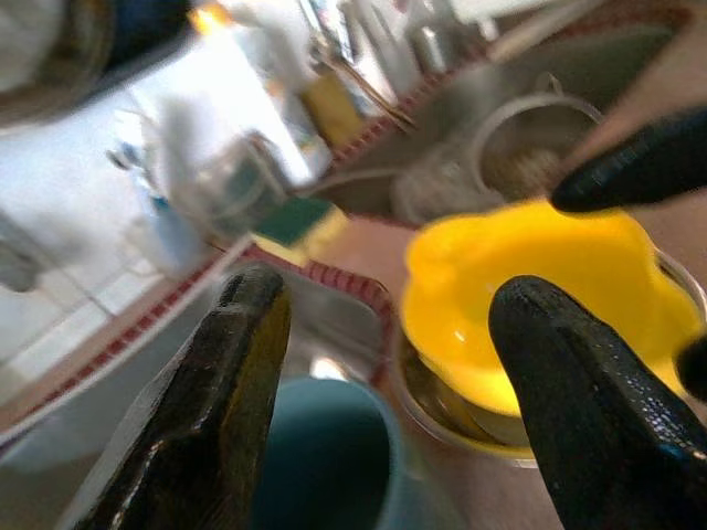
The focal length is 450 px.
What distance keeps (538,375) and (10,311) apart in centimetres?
59.0

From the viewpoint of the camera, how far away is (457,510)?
19.0cm

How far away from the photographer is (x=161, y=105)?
54.5 centimetres

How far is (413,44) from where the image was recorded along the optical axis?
712mm

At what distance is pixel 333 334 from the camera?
485 millimetres

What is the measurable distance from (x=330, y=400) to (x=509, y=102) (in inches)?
26.49

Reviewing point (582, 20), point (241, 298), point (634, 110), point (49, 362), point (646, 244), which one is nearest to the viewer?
point (241, 298)

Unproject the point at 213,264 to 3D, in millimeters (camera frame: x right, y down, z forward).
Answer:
(-176, 1, 540)

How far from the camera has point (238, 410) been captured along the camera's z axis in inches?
2.57

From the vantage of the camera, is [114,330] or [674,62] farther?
[114,330]

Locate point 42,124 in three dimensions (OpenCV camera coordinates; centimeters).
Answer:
(-33.8, -14.9, 47.2)

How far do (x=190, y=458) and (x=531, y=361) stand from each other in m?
0.062

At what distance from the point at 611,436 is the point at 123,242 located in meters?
0.588

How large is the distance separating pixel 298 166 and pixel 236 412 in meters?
0.527

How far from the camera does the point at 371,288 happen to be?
0.359 metres

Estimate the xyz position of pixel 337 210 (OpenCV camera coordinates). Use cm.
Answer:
(-2.1, -5.4, 45.2)

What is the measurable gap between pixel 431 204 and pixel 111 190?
39.9 cm

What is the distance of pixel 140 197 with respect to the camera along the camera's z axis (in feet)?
1.607

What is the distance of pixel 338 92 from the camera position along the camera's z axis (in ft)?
2.151

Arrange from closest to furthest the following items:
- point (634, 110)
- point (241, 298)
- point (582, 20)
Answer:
point (241, 298)
point (634, 110)
point (582, 20)

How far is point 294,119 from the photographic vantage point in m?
0.556

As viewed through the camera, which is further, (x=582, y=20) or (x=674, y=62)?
(x=582, y=20)

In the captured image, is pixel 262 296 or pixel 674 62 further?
pixel 674 62
